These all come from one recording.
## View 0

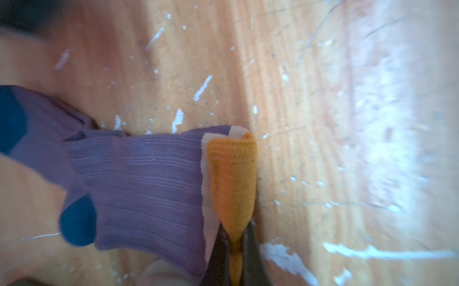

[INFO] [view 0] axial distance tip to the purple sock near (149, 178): 4.0 cm
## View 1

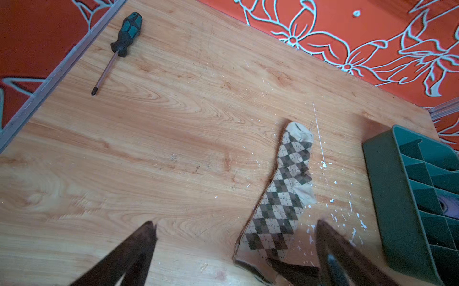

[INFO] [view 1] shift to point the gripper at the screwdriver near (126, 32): 21.4 cm left and 12.1 cm up
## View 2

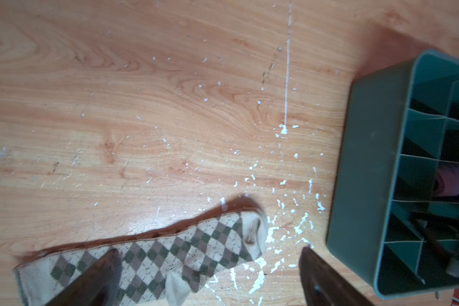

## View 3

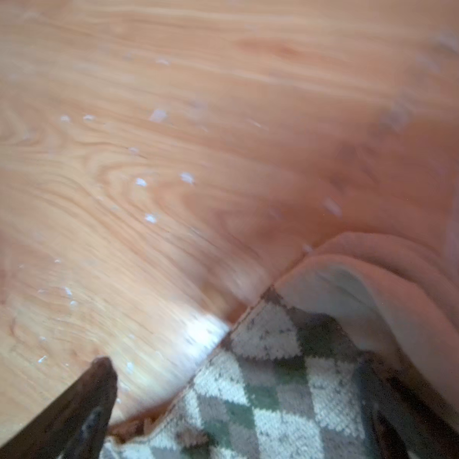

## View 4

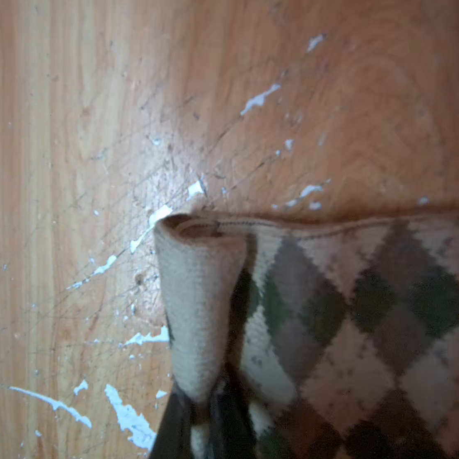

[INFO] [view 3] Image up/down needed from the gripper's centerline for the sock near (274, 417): Down
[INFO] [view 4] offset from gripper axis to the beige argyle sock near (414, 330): 5.5 cm right and 3.4 cm up
